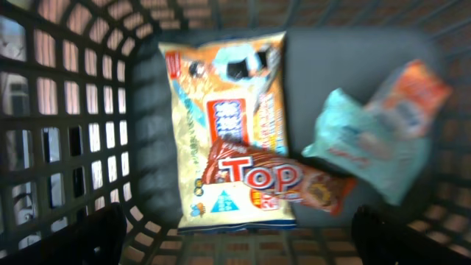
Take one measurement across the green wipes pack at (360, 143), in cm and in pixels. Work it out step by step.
Physical span ≈ 12.9 cm
Edge pixels: (317, 119), (417, 175)
Span in pixels = sqrt((417 - 317)^2 + (175 - 119)^2) = 115 px
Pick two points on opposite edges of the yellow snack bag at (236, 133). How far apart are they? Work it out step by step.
Physical span ≈ 12.1 cm
Edge pixels: (175, 139), (284, 130)
Span in pixels = sqrt((284 - 175)^2 + (139 - 130)^2) = 109 px
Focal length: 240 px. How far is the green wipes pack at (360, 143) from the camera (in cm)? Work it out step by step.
Depth = focal length * physical span / span in pixels = 240 * 12.9 / 115 = 26.9 cm
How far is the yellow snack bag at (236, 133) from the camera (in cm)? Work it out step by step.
Depth = focal length * physical span / span in pixels = 240 * 12.1 / 109 = 26.6 cm
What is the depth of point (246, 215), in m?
0.272
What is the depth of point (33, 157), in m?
0.163
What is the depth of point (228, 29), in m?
0.264
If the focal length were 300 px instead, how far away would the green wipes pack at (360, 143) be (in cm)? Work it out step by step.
Depth = focal length * physical span / span in pixels = 300 * 12.9 / 115 = 33.7 cm
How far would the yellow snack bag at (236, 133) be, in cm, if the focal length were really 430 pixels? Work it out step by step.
Depth = focal length * physical span / span in pixels = 430 * 12.1 / 109 = 47.7 cm
